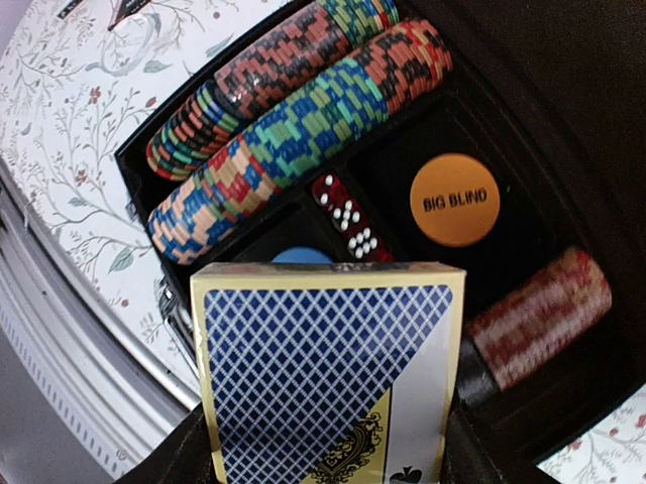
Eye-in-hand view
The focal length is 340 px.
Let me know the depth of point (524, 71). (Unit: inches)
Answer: 5.2
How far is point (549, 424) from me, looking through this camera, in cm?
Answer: 15.0
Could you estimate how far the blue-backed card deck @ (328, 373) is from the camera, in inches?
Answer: 2.9
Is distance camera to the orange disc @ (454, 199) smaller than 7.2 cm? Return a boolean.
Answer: false
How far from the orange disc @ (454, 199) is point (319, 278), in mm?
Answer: 122
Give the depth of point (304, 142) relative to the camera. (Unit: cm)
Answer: 15.6
